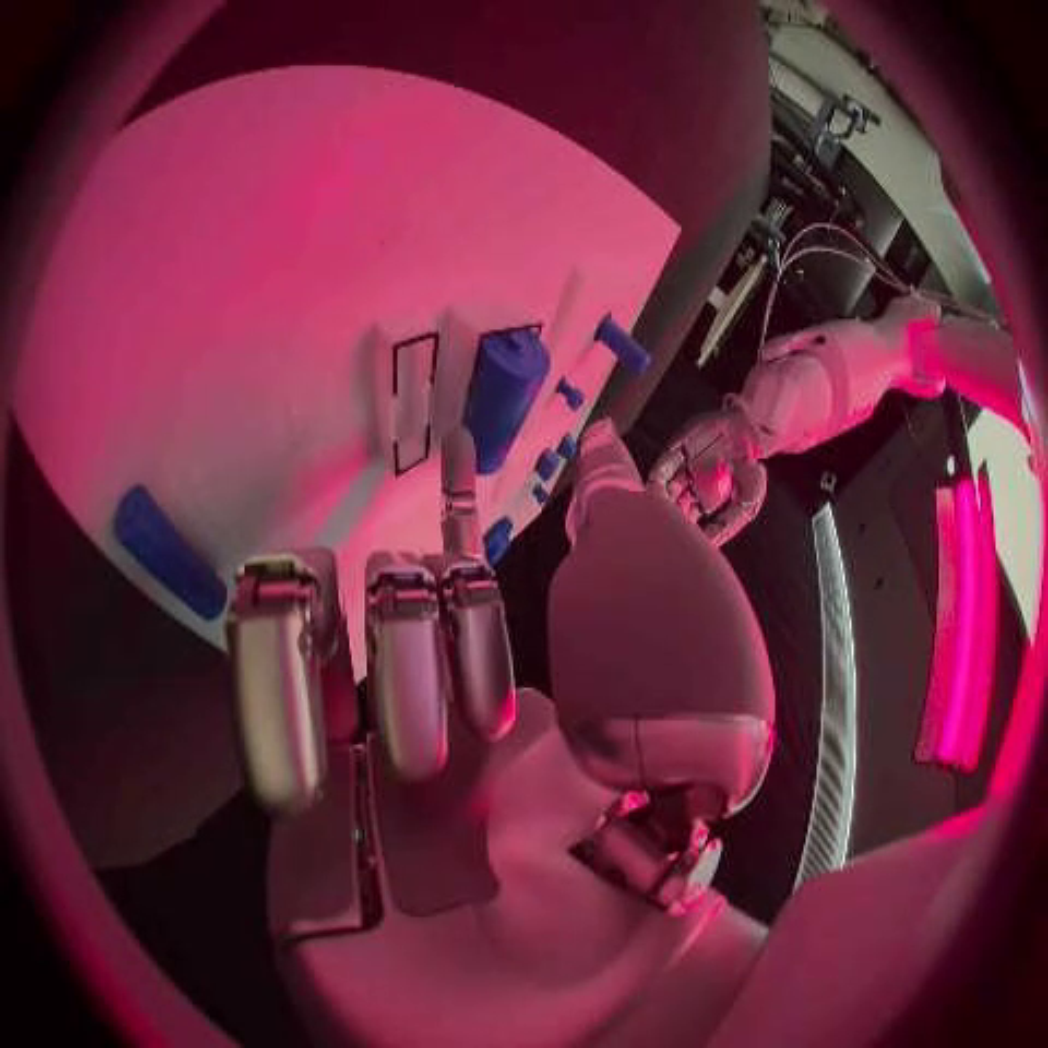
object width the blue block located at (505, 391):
2.7cm
